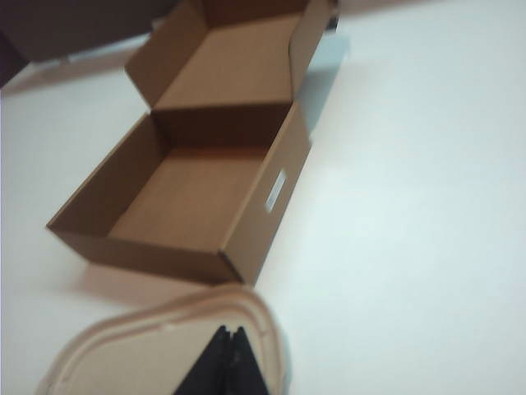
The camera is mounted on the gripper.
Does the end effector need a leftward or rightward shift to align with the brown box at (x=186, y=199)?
left

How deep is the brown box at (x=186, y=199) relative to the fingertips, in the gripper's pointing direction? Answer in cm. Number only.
29

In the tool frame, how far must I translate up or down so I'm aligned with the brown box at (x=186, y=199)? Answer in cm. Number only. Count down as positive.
14

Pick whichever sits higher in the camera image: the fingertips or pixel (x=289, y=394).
the fingertips

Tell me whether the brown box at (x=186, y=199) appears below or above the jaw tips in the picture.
above

